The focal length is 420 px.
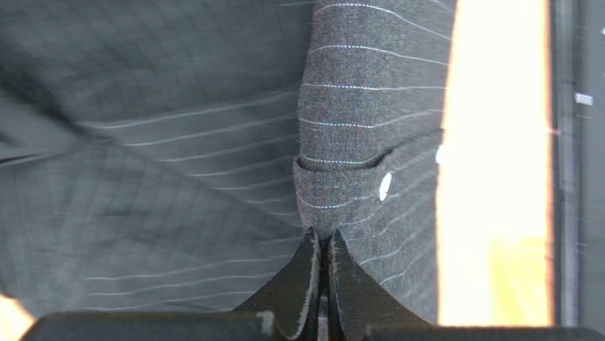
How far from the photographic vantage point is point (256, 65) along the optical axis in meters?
0.26

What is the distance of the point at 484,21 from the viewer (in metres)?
0.27

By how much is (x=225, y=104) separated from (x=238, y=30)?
0.145 ft

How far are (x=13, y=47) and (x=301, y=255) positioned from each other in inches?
8.83

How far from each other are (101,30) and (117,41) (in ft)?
0.03

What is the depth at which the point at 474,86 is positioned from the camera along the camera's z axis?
0.28 metres

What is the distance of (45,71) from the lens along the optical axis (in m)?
0.25

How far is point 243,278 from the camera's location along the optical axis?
0.948ft

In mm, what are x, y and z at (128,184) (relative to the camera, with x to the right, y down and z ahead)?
(-109, 9, 272)

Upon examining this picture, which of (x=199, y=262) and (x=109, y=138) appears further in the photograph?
(x=199, y=262)

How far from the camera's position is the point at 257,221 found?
28.2 centimetres

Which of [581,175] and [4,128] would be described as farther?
[581,175]

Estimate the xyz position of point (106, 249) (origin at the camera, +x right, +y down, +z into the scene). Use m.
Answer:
(-0.126, 0.051, 0.276)

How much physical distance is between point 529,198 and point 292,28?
0.676ft

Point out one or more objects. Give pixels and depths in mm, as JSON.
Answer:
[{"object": "cloth", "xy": [198, 77], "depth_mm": 256}]

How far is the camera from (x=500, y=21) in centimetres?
26.6

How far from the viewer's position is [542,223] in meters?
0.30

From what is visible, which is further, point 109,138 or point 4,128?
point 109,138
